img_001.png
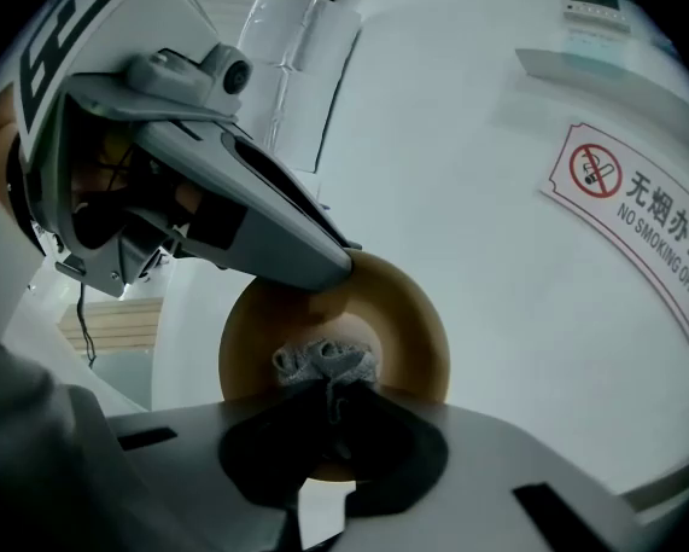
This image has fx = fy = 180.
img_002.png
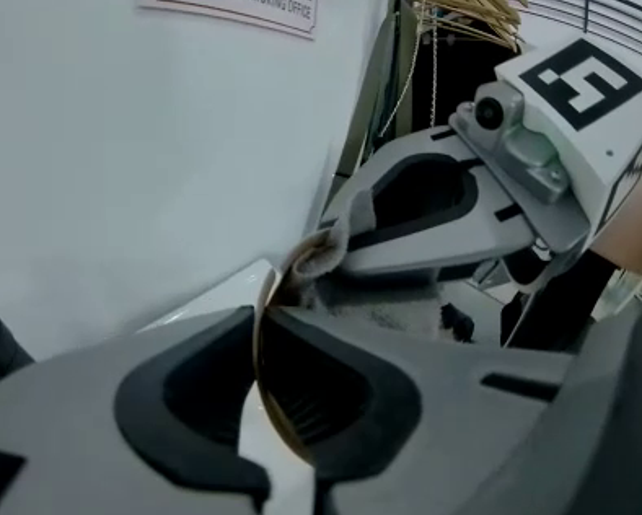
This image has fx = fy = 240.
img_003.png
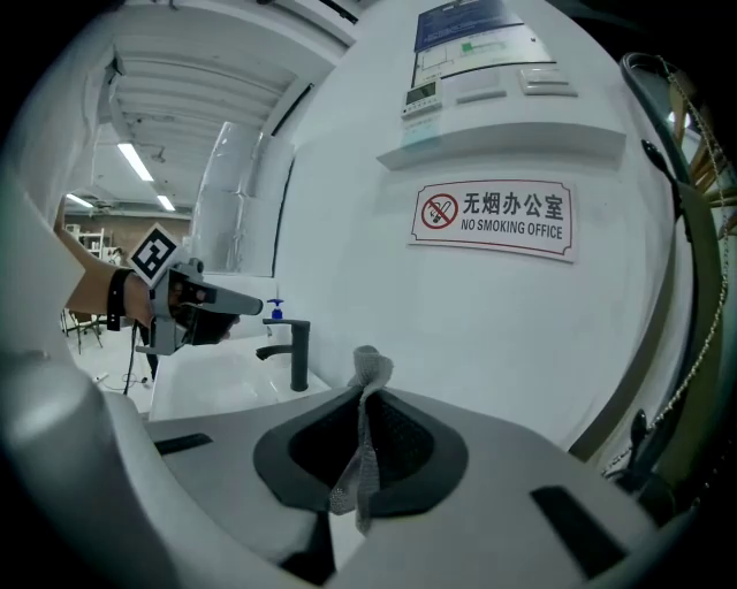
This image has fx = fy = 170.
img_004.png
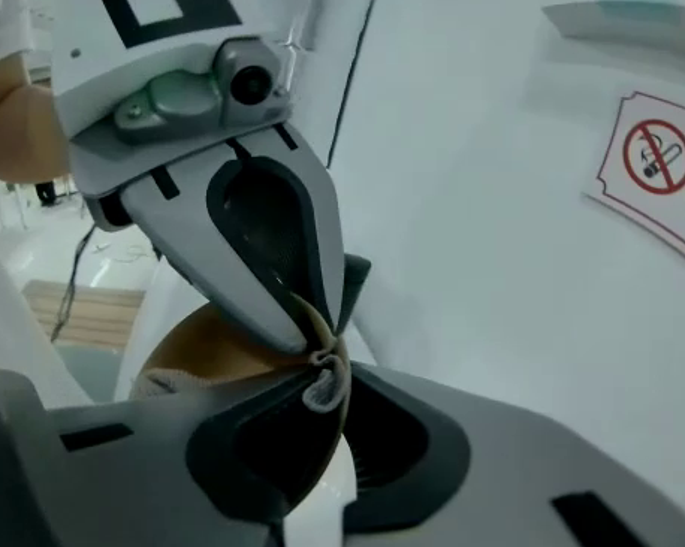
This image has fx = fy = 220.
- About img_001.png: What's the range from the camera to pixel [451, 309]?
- Approx. 25.5cm
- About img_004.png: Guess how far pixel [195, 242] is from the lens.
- Approx. 8.5cm
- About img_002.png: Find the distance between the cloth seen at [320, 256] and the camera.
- Approx. 12.2cm
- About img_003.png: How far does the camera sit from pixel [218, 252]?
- Approx. 55.9cm
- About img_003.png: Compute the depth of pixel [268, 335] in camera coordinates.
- Approx. 46.2cm
